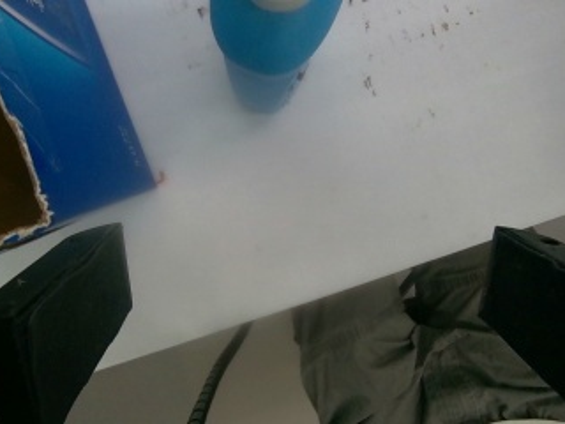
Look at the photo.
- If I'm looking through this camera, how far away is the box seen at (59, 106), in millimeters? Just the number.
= 196
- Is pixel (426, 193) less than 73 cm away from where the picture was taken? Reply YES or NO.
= YES.
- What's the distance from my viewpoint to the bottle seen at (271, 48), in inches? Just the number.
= 6.0
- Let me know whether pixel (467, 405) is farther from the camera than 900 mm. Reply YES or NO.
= NO.
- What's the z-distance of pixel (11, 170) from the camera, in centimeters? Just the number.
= 27.5
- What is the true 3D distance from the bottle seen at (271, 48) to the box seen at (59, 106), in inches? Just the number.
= 4.8
